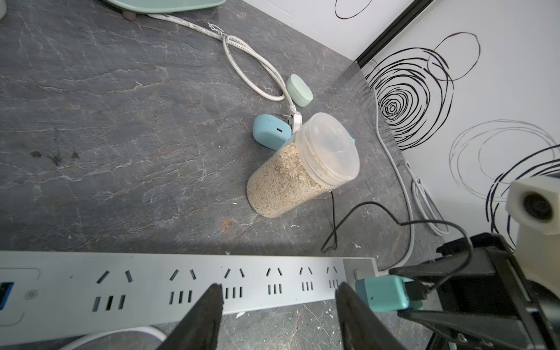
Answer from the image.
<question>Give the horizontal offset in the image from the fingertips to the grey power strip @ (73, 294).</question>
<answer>124 millimetres left, approximately.</answer>
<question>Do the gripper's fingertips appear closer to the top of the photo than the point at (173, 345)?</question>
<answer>Yep.</answer>
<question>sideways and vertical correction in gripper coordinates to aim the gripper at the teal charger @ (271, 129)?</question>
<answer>It's 10 millimetres left and 21 millimetres up in the gripper's frame.</answer>
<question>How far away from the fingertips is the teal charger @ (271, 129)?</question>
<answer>roughly 204 millimetres</answer>
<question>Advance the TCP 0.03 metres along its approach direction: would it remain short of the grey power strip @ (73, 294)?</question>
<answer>nope</answer>
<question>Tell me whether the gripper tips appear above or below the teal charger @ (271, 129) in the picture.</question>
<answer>In the picture, the gripper tips are below the teal charger @ (271, 129).</answer>
